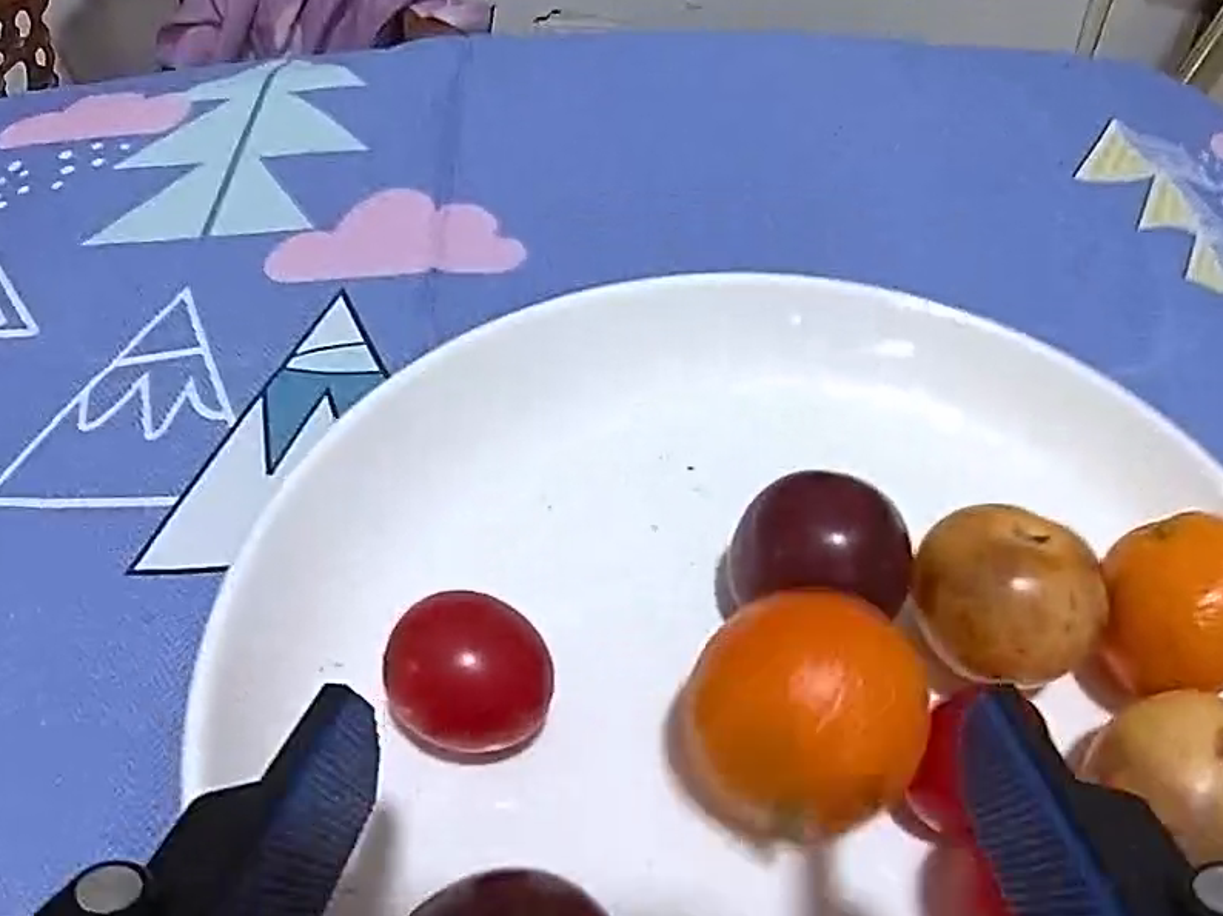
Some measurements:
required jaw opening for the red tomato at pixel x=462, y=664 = 0.032 meters.
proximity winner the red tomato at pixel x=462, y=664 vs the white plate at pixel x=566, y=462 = The red tomato.
